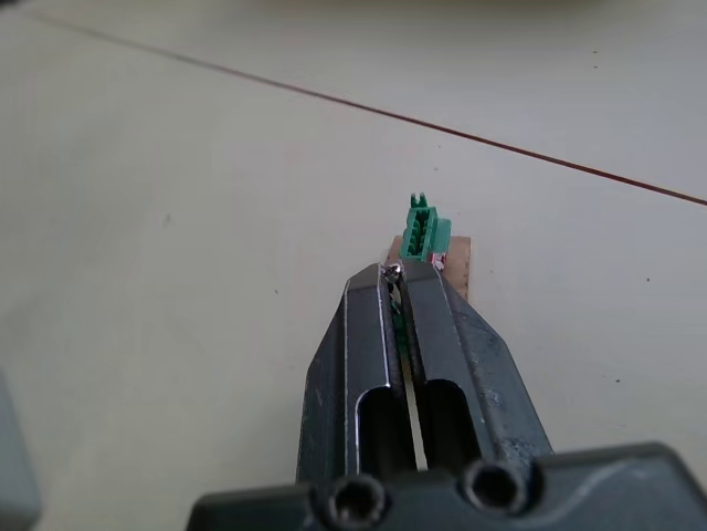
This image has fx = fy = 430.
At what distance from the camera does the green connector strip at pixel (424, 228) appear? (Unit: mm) Approximately 122mm
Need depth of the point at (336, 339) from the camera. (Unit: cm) Approximately 7.4cm
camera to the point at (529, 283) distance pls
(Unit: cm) Approximately 13.4cm
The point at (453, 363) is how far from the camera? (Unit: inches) Approximately 2.5in
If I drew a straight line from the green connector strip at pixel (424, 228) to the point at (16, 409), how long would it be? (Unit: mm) Approximately 152mm
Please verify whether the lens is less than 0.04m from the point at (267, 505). No
